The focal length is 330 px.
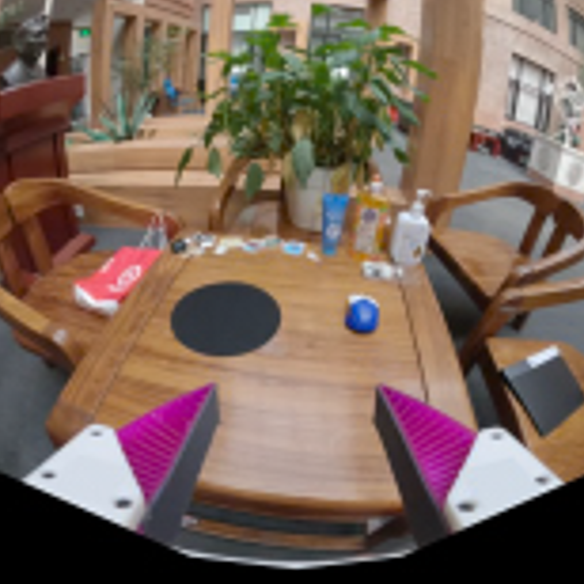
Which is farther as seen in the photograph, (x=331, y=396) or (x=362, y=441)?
(x=331, y=396)

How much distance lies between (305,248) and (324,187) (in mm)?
398

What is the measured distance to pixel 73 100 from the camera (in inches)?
49.58

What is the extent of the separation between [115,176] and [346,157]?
1.71 metres

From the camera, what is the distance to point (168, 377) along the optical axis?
1.660 feet

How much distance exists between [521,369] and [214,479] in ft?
2.60

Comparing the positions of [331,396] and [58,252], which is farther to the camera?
[58,252]

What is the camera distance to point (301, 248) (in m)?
0.87

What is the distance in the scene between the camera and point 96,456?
0.08 meters

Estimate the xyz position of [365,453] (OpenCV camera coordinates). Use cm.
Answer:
(10.2, 22.8, 42.0)

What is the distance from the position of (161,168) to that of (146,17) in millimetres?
5075

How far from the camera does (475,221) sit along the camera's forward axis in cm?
264.6

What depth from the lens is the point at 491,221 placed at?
8.870ft

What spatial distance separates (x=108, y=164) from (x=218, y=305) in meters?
2.29

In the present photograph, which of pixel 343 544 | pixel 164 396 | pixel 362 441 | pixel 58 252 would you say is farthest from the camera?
pixel 58 252

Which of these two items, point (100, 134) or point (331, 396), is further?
point (100, 134)

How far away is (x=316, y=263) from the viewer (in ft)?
2.67

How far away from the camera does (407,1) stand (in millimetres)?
4575

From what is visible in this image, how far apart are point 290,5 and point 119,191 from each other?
6450 millimetres

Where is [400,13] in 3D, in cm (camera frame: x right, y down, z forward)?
(228.3, -580.6, 479.4)

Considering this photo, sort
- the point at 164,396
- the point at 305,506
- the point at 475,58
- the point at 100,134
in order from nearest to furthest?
1. the point at 305,506
2. the point at 164,396
3. the point at 475,58
4. the point at 100,134

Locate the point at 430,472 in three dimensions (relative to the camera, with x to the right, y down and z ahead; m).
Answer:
(0.042, 0.057, 0.085)

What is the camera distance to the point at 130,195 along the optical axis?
1895mm
